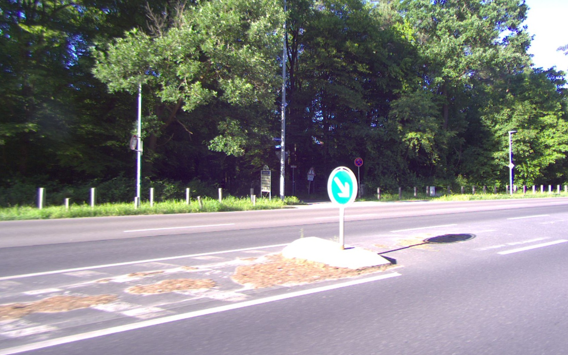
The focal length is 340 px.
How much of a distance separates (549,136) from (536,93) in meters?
4.29

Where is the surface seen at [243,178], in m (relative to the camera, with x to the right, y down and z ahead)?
(-5.07, 0.07, 42.81)

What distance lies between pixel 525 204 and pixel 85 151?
22.2 m

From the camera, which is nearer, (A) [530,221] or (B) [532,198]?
(A) [530,221]

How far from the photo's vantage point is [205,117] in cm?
2136

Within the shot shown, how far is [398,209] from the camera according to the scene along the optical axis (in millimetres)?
13832

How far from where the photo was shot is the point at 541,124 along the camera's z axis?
35272 millimetres

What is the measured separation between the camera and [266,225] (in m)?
9.17

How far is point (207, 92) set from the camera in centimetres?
1263

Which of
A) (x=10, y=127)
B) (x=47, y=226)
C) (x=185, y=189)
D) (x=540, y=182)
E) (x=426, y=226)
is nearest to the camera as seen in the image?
(x=47, y=226)

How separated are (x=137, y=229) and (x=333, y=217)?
19.2ft

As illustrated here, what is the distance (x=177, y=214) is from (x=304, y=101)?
20.5 m

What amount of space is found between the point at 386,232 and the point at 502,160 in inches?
1169

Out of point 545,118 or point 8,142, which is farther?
point 545,118

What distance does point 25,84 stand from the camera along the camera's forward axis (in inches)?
665

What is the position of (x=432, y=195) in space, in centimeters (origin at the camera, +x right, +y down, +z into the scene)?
(957, 113, 2214)

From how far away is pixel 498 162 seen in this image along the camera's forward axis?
32.2 metres

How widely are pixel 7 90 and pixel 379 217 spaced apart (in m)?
18.2

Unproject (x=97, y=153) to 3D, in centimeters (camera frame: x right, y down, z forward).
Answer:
(-981, -121, 1773)

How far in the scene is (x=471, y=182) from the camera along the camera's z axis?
31722 millimetres

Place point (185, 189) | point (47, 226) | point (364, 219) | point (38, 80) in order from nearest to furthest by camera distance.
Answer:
point (47, 226) → point (364, 219) → point (38, 80) → point (185, 189)

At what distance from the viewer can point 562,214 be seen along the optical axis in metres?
13.2

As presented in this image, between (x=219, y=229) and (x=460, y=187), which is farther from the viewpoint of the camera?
(x=460, y=187)
